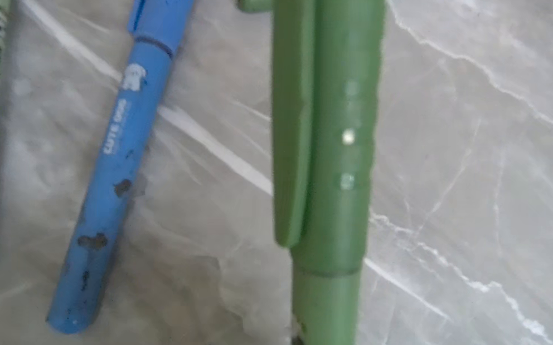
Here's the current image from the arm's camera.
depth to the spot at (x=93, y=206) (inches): 4.3
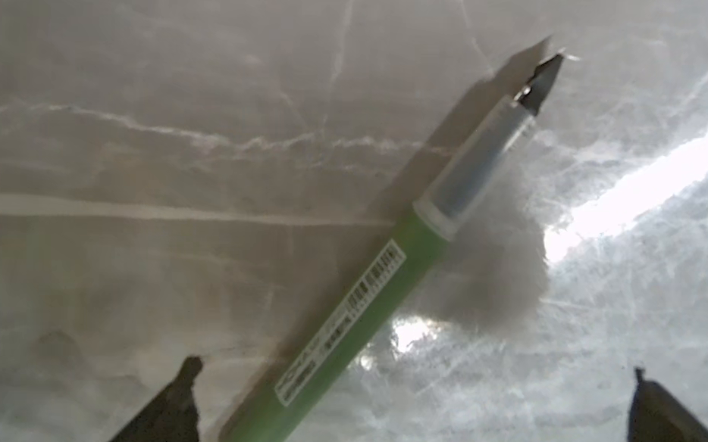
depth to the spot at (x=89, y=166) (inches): 4.7
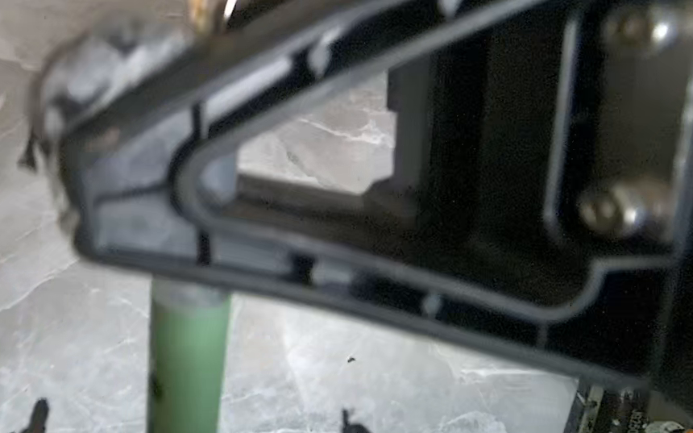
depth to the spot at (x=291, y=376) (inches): 9.8
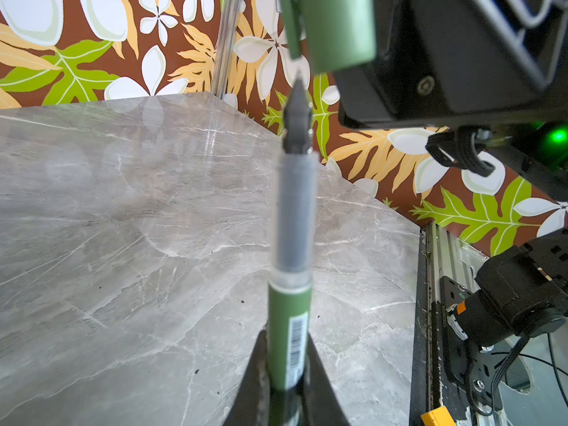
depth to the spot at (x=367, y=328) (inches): 13.1
